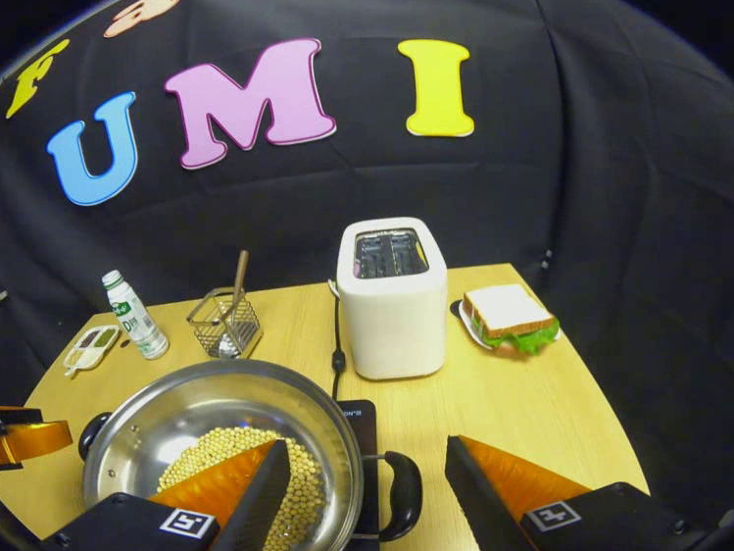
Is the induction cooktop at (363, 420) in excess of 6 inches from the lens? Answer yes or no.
Yes
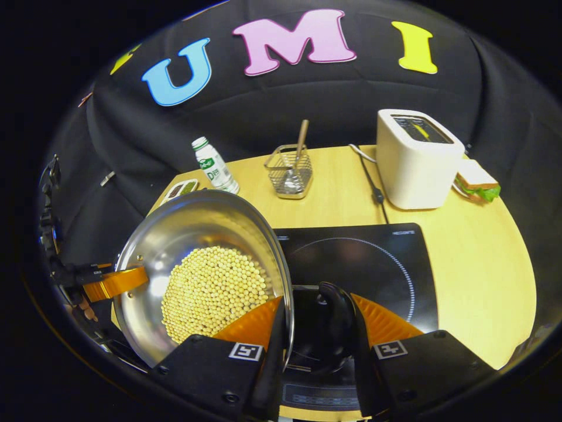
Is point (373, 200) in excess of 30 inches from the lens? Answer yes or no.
No
